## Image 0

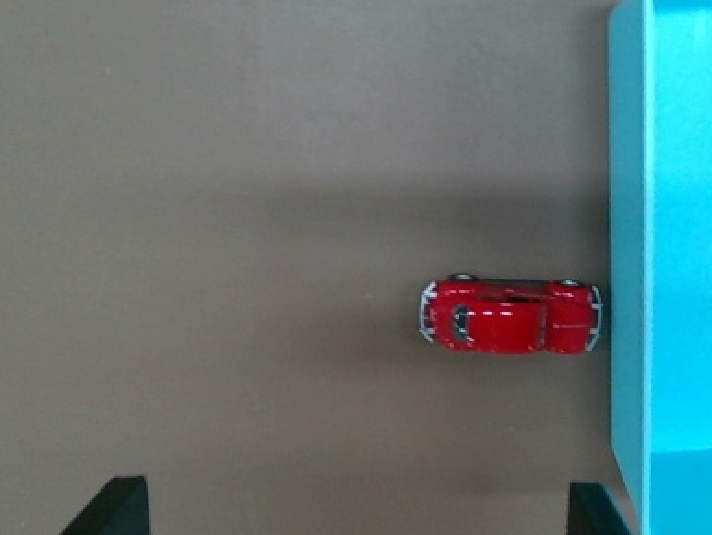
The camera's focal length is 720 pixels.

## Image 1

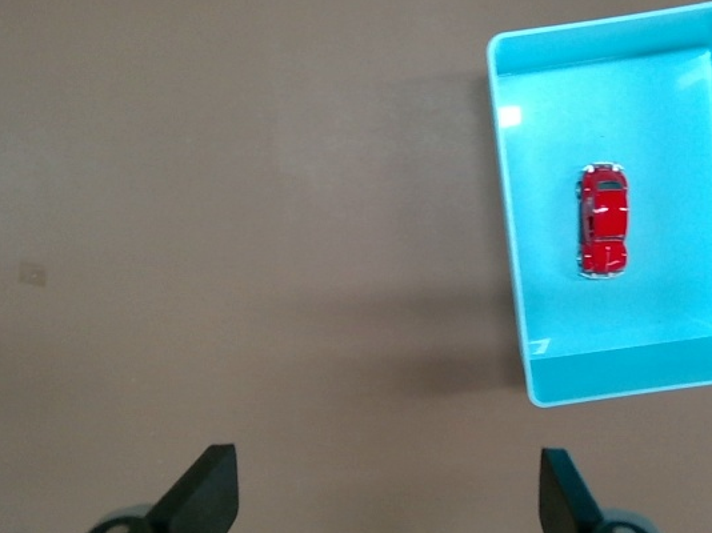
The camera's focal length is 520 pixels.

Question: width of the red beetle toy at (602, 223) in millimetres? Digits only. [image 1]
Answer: 44

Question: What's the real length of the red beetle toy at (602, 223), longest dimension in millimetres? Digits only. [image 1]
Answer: 109

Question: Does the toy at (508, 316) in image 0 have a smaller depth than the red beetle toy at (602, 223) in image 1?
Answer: Yes.

